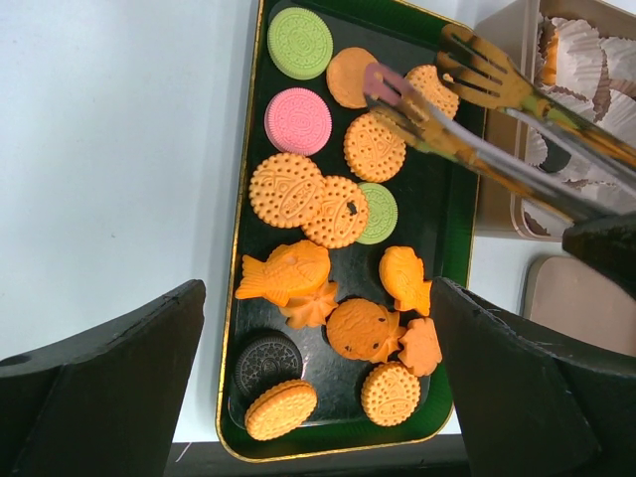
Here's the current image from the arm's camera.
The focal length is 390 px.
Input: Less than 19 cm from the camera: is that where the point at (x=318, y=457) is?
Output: Nope
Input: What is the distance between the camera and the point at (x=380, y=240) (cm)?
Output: 28.1
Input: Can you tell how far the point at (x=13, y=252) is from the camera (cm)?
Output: 20.9
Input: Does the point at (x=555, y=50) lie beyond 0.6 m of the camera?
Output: Nope
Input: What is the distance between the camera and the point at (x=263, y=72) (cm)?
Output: 25.2
